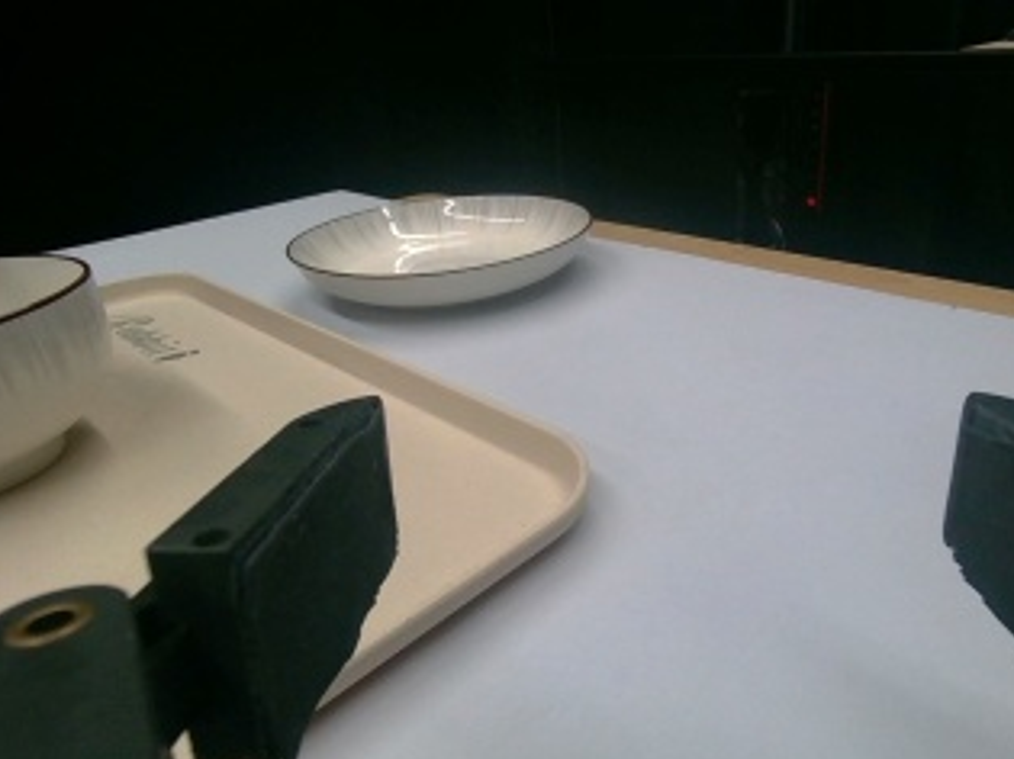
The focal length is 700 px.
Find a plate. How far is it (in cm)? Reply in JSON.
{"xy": [445, 242], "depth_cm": 48.1}
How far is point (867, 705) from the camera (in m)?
0.154
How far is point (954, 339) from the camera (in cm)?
32.1
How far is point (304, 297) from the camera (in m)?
0.413
